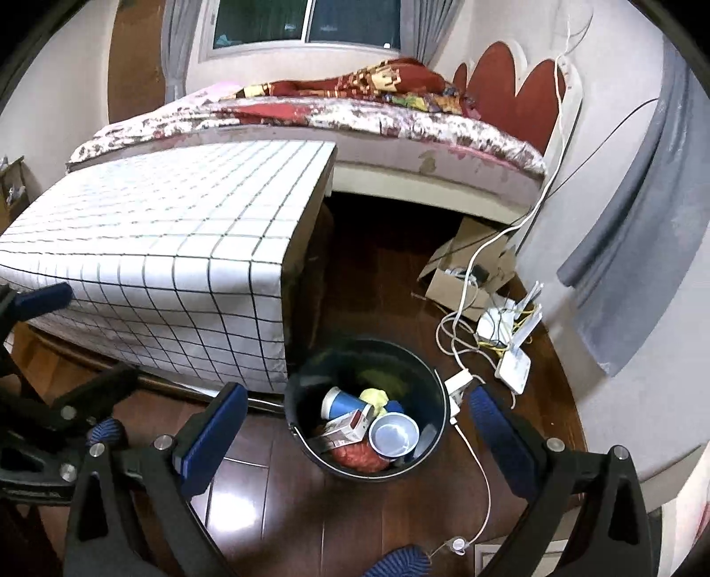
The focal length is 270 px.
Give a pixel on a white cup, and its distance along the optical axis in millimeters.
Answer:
(393,435), 454 millimeters

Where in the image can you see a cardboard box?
(461, 279)

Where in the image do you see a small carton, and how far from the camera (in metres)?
(346, 428), 0.413 metres

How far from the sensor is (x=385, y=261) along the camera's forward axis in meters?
1.010

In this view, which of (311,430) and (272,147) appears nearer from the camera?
(311,430)

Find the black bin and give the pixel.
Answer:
[310, 435]

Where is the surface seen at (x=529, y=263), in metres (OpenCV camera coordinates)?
(0.654, -0.162, 0.890)

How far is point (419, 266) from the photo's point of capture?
40.01 inches

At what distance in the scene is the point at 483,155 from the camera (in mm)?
688

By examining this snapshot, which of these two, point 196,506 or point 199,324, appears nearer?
point 199,324

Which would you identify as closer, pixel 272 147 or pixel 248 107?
pixel 272 147

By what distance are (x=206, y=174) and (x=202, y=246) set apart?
27.3 cm

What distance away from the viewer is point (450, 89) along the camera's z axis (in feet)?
3.619

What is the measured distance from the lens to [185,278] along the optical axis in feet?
0.797

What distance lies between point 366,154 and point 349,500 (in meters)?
0.866

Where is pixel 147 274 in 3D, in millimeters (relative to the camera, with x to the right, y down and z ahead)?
(-235, -34, 236)

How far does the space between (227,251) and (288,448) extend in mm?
451

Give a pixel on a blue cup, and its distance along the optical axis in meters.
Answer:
[344, 401], 0.486 meters

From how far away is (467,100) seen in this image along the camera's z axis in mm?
1119

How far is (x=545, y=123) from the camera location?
25.06 inches

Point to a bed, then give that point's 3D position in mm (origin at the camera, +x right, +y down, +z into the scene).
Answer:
(399,132), at (116, -484, 649)

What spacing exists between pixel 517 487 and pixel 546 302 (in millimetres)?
938

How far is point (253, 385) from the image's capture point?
1.383 ft
